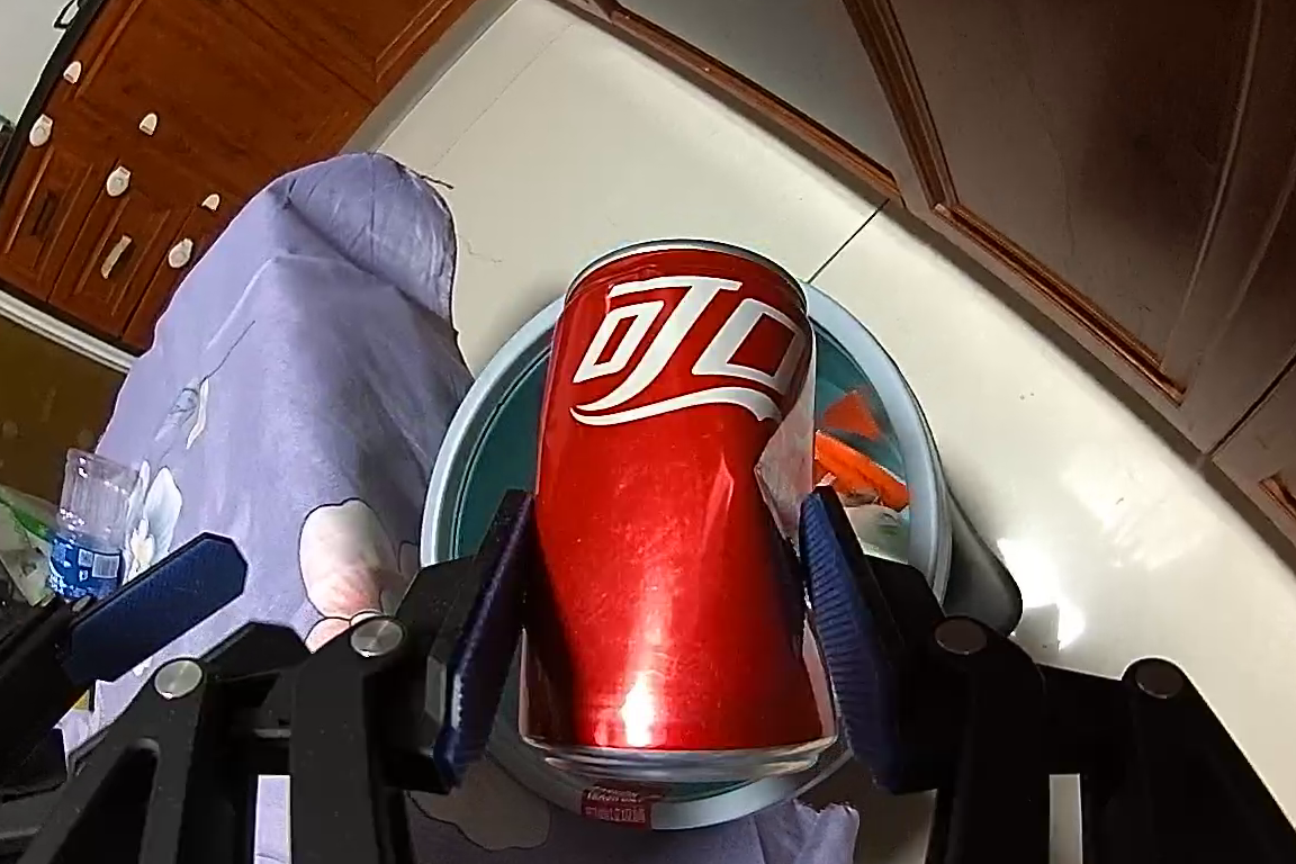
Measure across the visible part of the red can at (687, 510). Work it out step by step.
Physical span: about 4.3 cm
Opposite edges: (535, 519), (799, 505)
Apparent span = sqrt((799 - 535)^2 + (519 - 505)^2) = 264 px
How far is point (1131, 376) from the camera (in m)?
0.449
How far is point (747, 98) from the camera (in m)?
0.794
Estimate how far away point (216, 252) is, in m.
0.478
